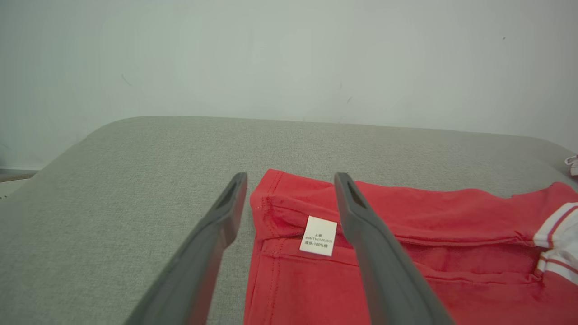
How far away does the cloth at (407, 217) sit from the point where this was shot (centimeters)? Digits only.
21.7
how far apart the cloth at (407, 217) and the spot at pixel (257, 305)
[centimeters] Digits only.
16.0
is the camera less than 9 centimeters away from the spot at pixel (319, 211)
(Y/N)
N
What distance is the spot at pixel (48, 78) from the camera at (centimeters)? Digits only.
51.8
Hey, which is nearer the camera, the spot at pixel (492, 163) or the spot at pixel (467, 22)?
spot at pixel (492, 163)
